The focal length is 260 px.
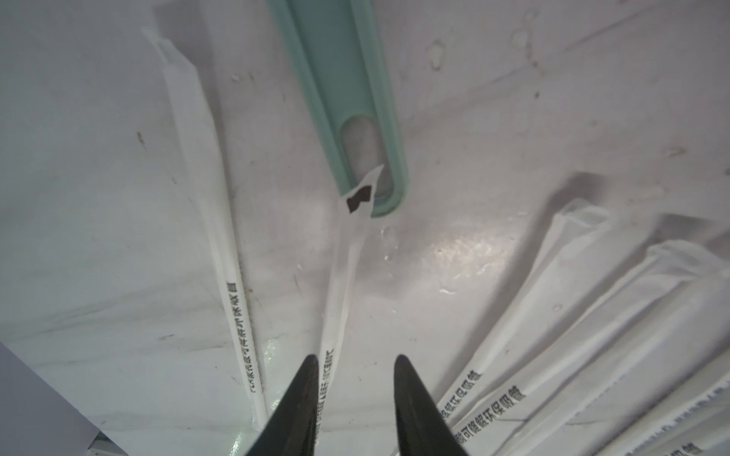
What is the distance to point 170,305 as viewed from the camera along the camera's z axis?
13.4 cm

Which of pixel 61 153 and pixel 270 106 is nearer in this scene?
pixel 270 106

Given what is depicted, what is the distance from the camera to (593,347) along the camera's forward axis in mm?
102

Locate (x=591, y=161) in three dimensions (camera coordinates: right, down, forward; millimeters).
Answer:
(62, -16, 68)

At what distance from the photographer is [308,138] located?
0.077 meters

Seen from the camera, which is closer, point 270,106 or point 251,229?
point 270,106

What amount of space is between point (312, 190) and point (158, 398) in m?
0.233

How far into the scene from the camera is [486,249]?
87 mm

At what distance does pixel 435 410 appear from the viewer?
0.068m

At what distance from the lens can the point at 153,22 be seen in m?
0.067

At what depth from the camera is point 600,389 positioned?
0.357 ft

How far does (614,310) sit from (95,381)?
338 millimetres

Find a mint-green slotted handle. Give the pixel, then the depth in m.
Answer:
(355, 99), 0.065 m

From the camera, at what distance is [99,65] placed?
0.075 metres

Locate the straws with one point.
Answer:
[335,307]

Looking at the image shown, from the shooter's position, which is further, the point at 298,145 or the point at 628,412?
the point at 628,412

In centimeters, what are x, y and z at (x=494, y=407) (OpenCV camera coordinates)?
(7.1, 8.9, 13.3)

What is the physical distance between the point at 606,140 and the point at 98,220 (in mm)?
180

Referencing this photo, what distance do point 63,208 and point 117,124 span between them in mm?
58
